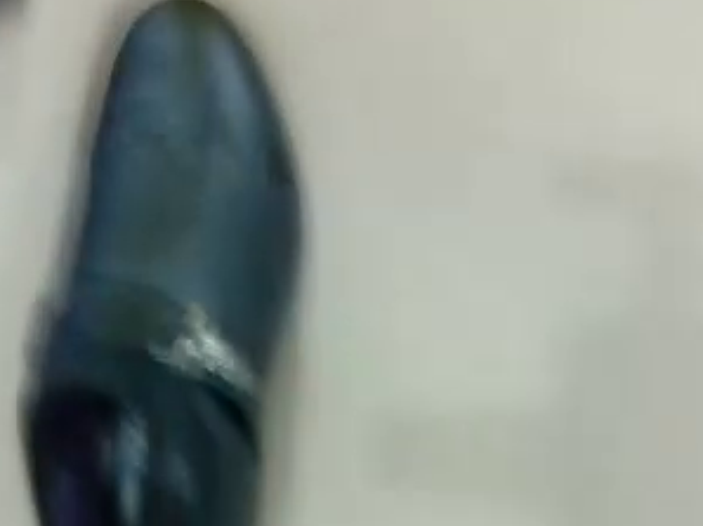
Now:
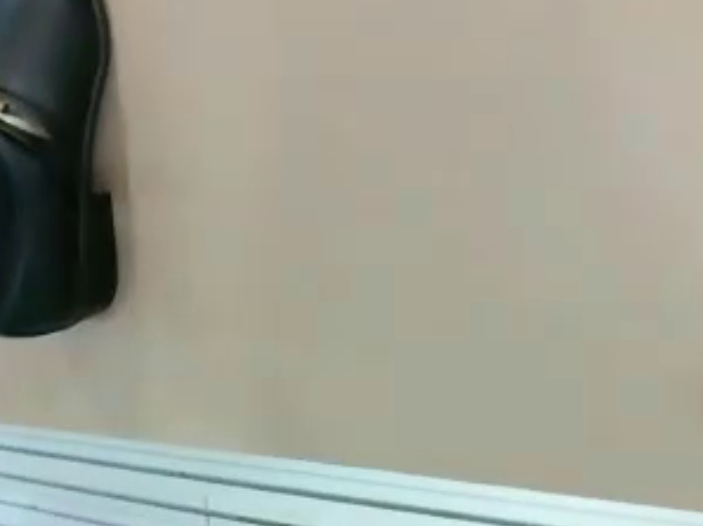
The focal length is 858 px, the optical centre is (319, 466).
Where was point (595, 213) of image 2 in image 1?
out of view
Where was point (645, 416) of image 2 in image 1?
out of view
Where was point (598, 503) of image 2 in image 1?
out of view
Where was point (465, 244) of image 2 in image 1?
out of view
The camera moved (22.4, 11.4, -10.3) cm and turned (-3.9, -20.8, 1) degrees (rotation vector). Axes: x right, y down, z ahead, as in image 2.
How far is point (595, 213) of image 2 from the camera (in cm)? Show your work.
Same point in image 1: out of view, so can't triangulate
Estimated depth ≈ 33.2 cm
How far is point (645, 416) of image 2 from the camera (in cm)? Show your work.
Same point in image 1: out of view, so can't triangulate
Estimated depth ≈ 35.0 cm
